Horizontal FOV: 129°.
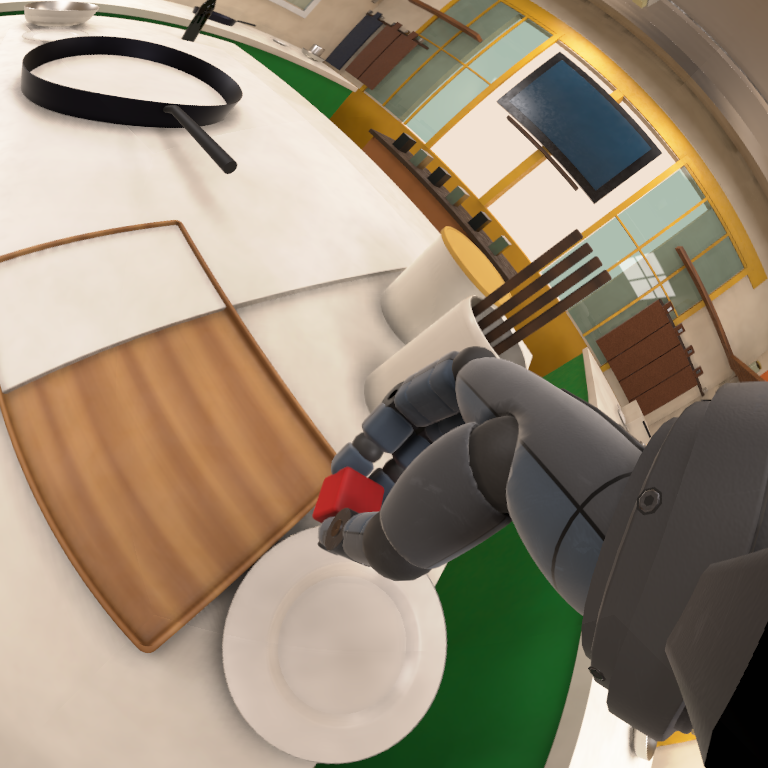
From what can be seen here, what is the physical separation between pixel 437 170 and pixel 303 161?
2.311 meters

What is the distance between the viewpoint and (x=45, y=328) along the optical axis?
201 mm

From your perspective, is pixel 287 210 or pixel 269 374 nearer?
pixel 269 374

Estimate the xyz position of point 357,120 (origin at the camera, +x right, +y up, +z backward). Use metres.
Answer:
(-0.351, 3.487, -3.564)

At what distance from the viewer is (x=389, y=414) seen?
143mm

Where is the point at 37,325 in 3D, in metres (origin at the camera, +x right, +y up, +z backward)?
(-0.321, 0.054, -0.195)

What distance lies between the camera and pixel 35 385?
0.183m

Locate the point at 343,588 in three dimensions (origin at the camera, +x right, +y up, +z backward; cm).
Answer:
(-4.1, -20.6, -29.9)

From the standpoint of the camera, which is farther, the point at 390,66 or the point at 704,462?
the point at 390,66

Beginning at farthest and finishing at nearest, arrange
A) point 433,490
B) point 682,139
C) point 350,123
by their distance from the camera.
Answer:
point 350,123, point 682,139, point 433,490

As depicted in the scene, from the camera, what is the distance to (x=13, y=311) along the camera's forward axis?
17.7 cm

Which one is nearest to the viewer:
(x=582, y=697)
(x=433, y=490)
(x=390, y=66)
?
(x=433, y=490)

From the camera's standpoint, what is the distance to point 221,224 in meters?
0.423

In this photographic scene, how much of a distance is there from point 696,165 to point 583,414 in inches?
170.87

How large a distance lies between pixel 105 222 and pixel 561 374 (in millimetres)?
3137

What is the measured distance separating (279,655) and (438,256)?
1.834ft

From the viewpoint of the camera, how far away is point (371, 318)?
1.891ft

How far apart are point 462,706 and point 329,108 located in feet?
15.296

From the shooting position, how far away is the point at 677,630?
0.062 ft

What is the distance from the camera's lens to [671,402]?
299.9 cm

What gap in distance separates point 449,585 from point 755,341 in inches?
166.98

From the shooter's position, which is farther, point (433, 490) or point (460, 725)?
point (460, 725)

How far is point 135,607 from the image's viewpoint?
0.557 ft
